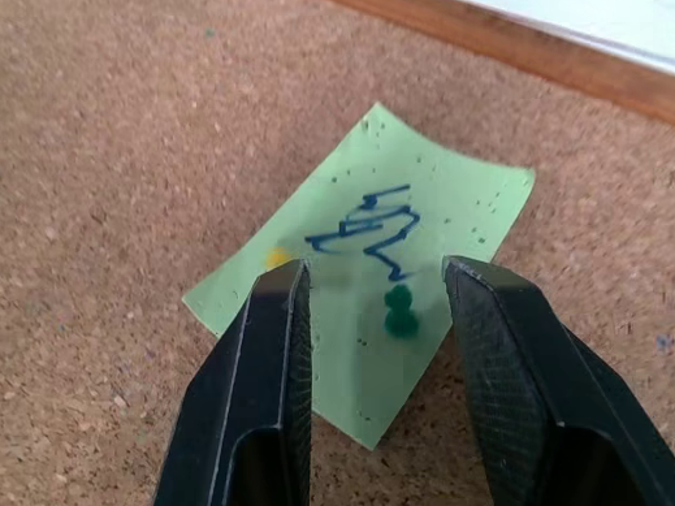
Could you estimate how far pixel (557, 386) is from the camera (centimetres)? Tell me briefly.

Pixel (557, 386) sits about 6.2 cm away.

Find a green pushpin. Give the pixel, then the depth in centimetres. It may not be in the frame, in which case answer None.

(398, 312), 12.3 cm

